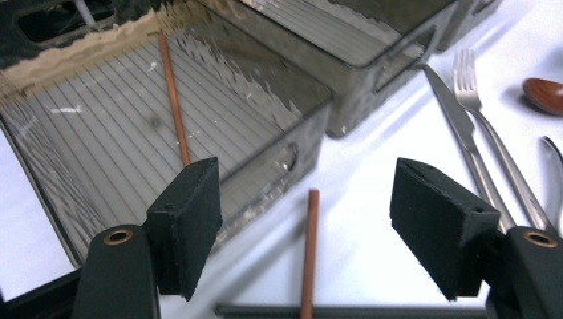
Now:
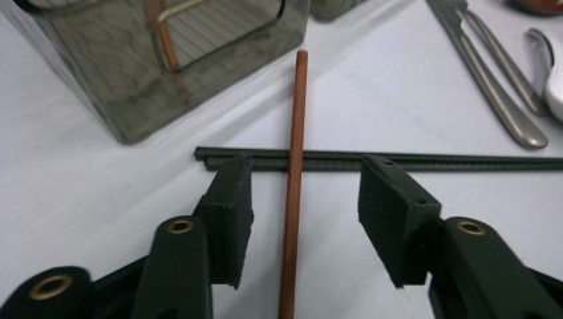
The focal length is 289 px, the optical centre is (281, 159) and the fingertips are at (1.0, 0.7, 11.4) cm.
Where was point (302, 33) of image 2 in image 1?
[315, 159]
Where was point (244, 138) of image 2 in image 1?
[259, 289]
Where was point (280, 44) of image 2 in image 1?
[294, 179]
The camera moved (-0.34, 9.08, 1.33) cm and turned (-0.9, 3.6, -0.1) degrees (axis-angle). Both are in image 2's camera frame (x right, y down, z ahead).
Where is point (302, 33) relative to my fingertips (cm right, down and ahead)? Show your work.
Match in image 1: (315, 159)
Lens distortion: small
Without the rotation = (315, 159) rotated by (0.9, -3.6, 0.1) degrees = (297, 155)
Disparity in y = 155 - 33 = 122 px
Pixels from centre = 155 - 159 = -4 px
Depth = (focal length * move down - pixels from centre * move ahead) / disparity = (289 * 9.08 - (-4) * 1.33) / 122 = (2624.12 - (-5.32)) / 122 = 2629.44 / 122 = 21.6 cm
Right of the camera = (x - centre x) * depth / focal length = (302 - 281) * 21.6 / 289 = 1.6 cm
Down from the camera = (y - centre y) * depth / focal length = (33 - 159) * 21.6 / 289 = -9.4 cm
Offset = (right, down, depth) - fingertips = (1.6, -9.4, 21.6) - (1.0, 0.7, 11.4) = (0.6, -10.1, 10.2) cm
If I closed now, would that point be between the fingertips? no
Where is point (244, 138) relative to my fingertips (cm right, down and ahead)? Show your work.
Match in image 1: (259, 289)
Lens distortion: small
Without the rotation = (259, 289) rotated by (0.9, -3.6, 0.1) degrees = (241, 284)
Disparity in y = 284 - 138 = 146 px
Pixels from centre = 284 - 159 = 125 px
Depth = (focal length * move down - pixels from centre * move ahead) / disparity = (289 * 9.08 - 125 * 1.33) / 146 = (2624.12 - 166.25) / 146 = 2457.87 / 146 = 16.8 cm
Right of the camera = (x - centre x) * depth / focal length = (244 - 281) * 16.8 / 289 = -2.2 cm
Down from the camera = (y - centre y) * depth / focal length = (138 - 159) * 16.8 / 289 = -1.2 cm
Offset = (right, down, depth) - fingertips = (-2.2, -1.2, 16.8) - (1.0, 0.7, 11.4) = (-3.2, -1.9, 5.4) cm
If I closed now, would that point be between the fingertips? no
